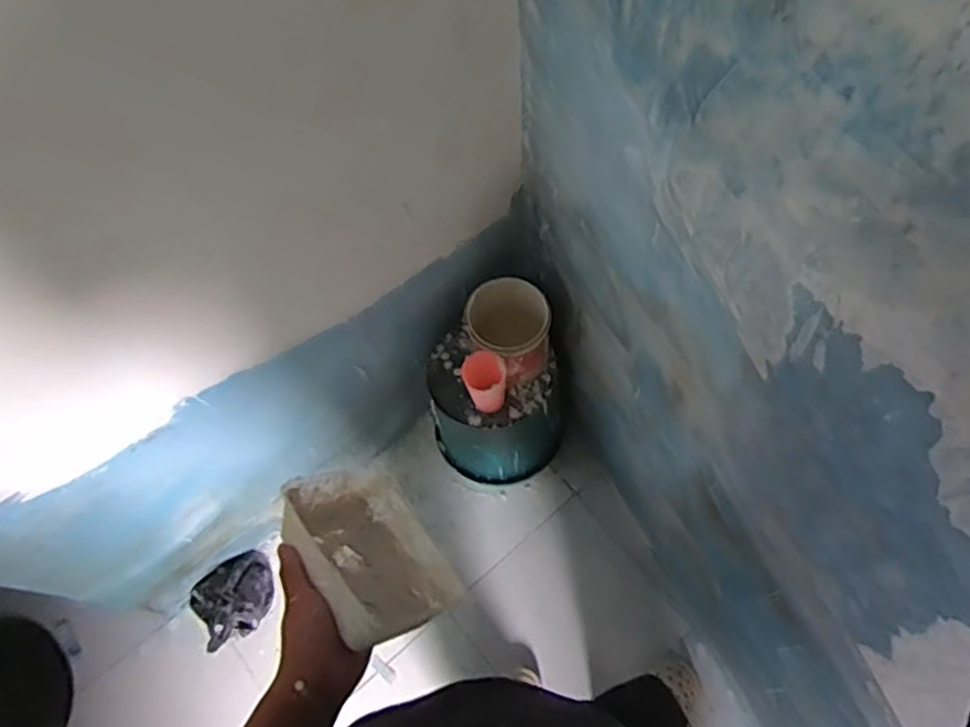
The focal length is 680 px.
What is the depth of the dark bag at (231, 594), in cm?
150.1
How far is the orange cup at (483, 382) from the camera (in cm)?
129.9
